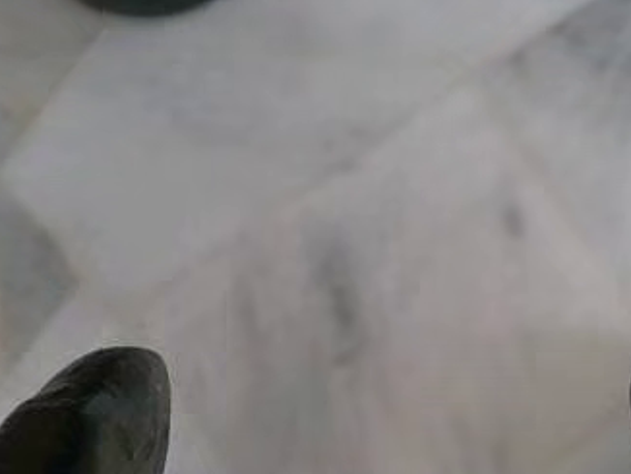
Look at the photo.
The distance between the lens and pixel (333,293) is 0.71 m.
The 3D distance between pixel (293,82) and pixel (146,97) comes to 0.14 m.
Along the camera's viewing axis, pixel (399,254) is 0.72 m out.
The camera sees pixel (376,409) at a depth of 0.69 m.
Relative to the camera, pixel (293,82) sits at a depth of 0.75 m.
